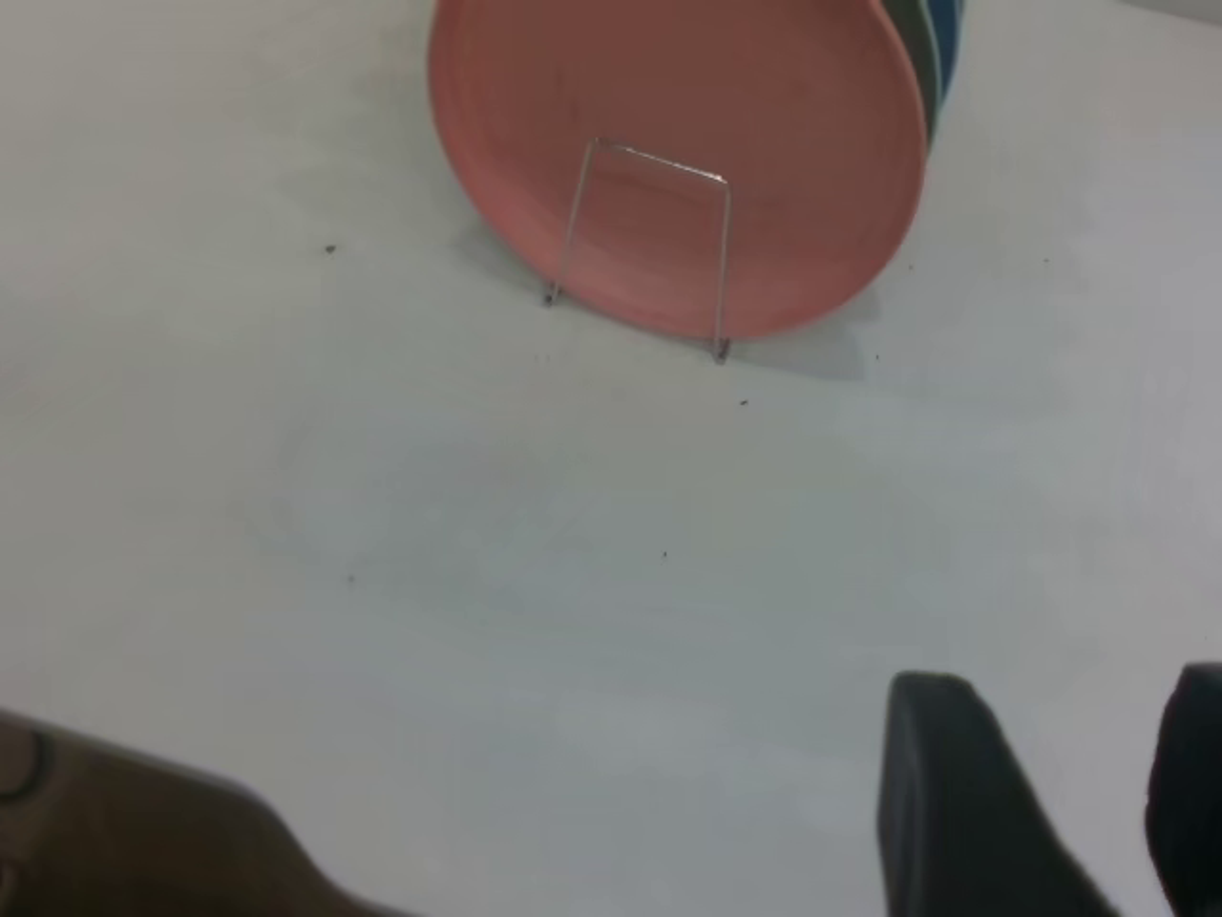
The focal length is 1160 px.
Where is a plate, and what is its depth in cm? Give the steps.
Position in the image: (726, 94)
Endpoints: (459, 180), (923, 180)
Span in the image = 923 − 459 = 464 px
Actual span ≈ 19.9 cm
Distance = focal length × actual span ÷ span in the image = 1160 × 19.9 ÷ 464 = 49.8 cm
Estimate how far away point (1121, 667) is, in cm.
46.1
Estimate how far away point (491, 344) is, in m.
0.519
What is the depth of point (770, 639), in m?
0.455
